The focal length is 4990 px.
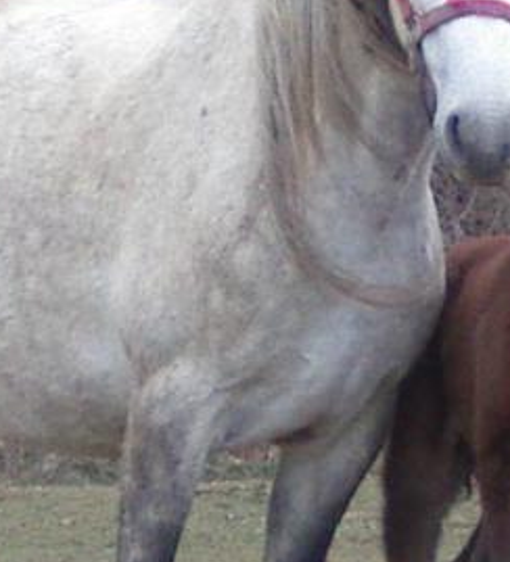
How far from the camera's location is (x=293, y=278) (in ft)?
30.8

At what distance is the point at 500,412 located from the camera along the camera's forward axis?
30.7 feet

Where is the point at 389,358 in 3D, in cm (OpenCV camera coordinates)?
(26, 15, 976)

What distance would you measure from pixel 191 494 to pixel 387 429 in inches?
28.5

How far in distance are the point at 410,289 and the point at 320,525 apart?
66 cm

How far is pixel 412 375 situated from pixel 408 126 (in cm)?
82

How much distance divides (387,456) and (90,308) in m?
0.77

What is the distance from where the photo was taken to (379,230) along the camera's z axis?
9520mm

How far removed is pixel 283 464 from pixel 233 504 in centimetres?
1355

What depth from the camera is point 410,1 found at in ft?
29.0

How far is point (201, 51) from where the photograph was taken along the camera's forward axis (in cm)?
997

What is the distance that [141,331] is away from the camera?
9.59 m

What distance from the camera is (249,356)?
9412mm

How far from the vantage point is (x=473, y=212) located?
28862 mm

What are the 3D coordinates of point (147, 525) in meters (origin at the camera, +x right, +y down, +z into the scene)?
(-0.21, 0.47, 9.53)

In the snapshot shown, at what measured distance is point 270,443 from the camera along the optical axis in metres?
9.92

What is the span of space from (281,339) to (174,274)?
10.3 inches

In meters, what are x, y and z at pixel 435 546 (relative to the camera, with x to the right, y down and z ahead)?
(0.37, 0.55, 10.27)
